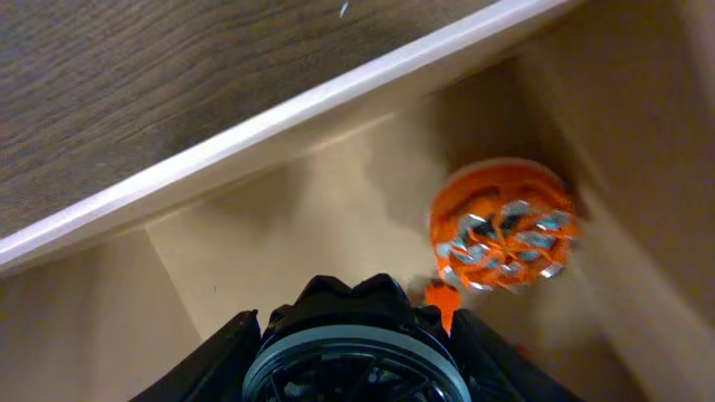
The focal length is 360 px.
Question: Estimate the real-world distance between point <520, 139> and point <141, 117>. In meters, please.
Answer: around 0.173 m

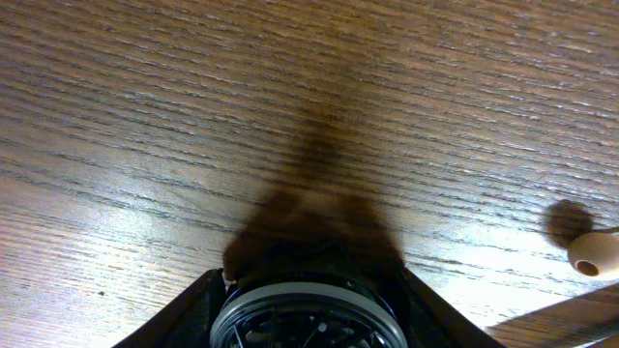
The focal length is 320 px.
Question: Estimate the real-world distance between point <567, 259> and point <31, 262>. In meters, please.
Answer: around 0.173 m

